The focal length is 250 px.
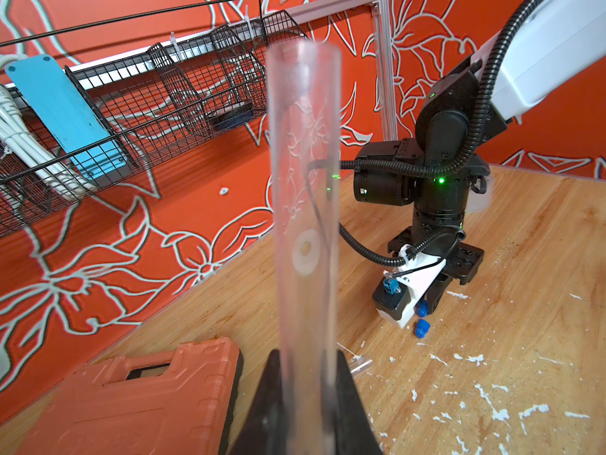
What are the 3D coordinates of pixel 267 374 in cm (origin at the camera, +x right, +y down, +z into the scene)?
(-0.9, 3.7, 7.0)

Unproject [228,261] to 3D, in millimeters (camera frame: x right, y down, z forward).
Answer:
(-181, 78, 637)

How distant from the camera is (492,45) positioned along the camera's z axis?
18.0 cm

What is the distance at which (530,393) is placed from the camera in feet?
0.88

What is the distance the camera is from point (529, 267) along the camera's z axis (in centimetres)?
37.3

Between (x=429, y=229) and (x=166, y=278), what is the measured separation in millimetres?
533

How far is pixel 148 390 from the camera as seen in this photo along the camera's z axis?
1.131ft

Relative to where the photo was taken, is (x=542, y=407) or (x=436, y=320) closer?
(x=542, y=407)

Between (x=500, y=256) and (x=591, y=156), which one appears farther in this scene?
(x=591, y=156)

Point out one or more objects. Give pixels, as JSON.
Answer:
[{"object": "clear tube", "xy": [305, 157]}]

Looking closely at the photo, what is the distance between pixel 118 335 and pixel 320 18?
31.36 inches

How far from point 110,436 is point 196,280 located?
1.046ft

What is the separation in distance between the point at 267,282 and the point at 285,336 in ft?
1.53

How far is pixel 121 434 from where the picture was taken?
0.31 meters

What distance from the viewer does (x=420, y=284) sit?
0.931 ft

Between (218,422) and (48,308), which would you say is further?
(48,308)

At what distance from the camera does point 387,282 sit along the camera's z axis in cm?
28.5

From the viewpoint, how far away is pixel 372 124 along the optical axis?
2.720 feet
